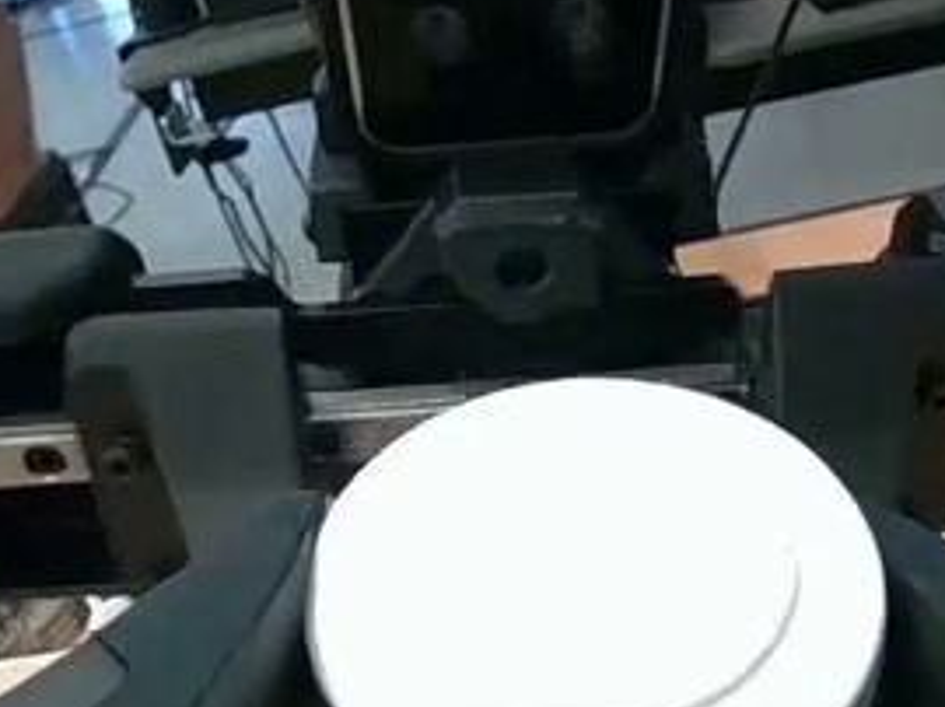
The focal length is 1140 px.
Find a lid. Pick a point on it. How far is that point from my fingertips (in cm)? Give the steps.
Where the fingertips would meet: at (580, 560), depth ≈ 11.0 cm
Lid: at (593, 593), depth ≈ 8.4 cm
Ahead = object depth − fingertip depth = 8.4 − 11.0 = -2.6 cm
Right of the fingertips ≈ -0.1 cm
Down from the fingertips ≈ -0.2 cm
Total distance = √(ahead² + right² + down²) = √((-2.6)² + (-0.1)² + (-0.2)²) = 2.6 cm
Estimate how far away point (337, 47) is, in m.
0.155
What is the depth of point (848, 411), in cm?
13.9
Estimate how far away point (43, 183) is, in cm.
254.5
